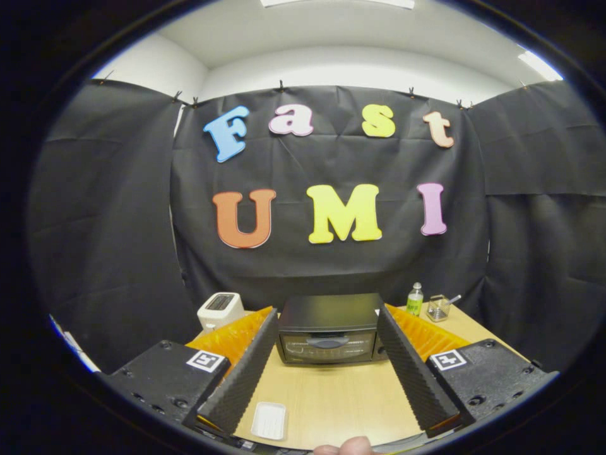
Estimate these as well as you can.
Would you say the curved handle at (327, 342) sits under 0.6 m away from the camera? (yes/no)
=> Yes
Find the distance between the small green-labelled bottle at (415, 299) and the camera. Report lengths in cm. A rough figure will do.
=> 62 cm, roughly.
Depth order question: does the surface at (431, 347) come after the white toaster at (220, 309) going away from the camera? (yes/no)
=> No
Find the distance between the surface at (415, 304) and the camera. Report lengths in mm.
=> That's 617 mm.
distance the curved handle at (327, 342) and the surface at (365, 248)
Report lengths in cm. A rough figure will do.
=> The distance is about 61 cm.
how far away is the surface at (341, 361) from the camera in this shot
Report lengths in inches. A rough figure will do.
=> About 18 in from the camera.
